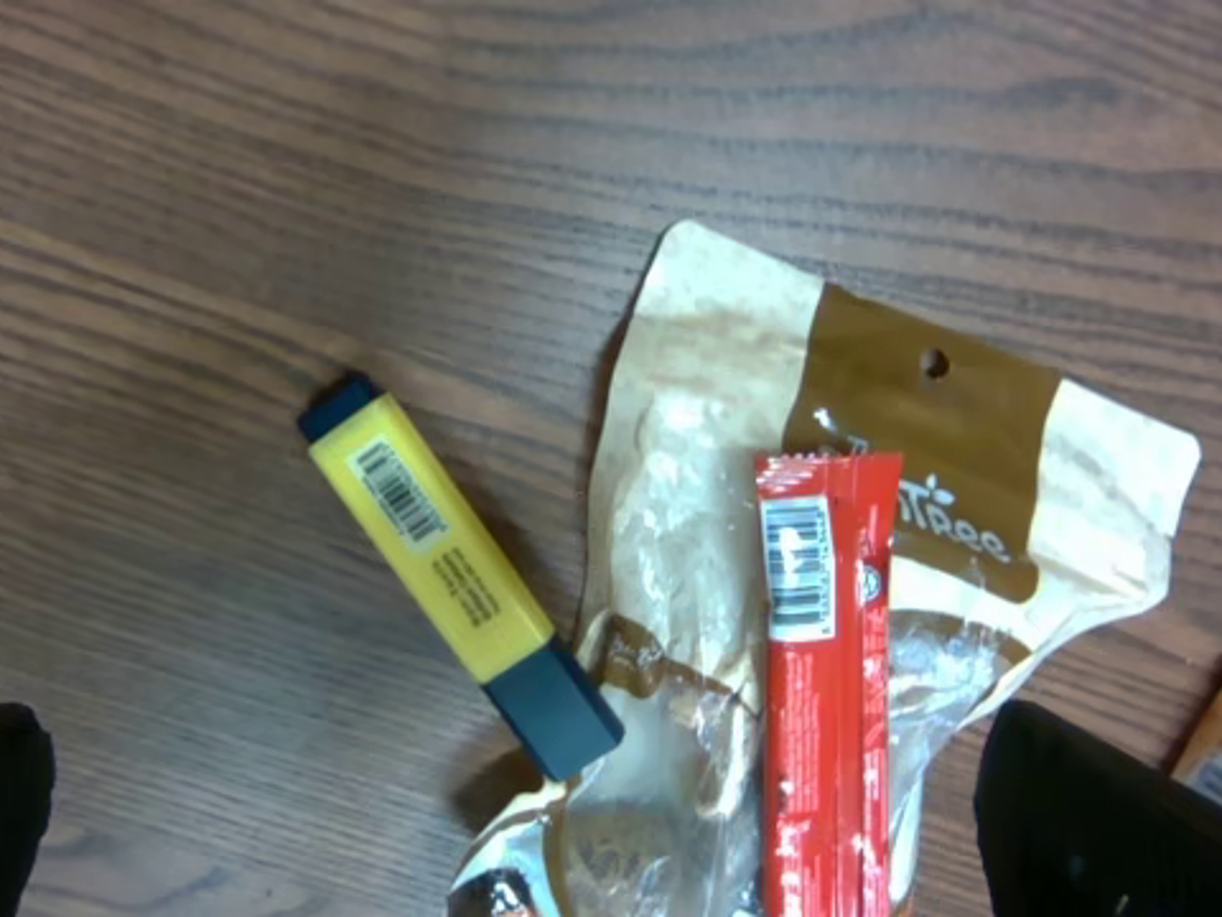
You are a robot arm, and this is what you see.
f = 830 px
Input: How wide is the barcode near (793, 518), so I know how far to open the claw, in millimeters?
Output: roughly 15 millimeters
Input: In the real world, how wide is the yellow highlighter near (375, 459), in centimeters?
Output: roughly 2.4 centimeters
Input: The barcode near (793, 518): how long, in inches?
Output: roughly 1.3 inches
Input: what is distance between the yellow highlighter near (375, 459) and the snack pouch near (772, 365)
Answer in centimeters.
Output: roughly 10.1 centimeters
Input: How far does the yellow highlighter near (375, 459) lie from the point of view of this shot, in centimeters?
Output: roughly 20.7 centimeters
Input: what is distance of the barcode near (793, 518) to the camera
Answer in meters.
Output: roughly 0.187 meters
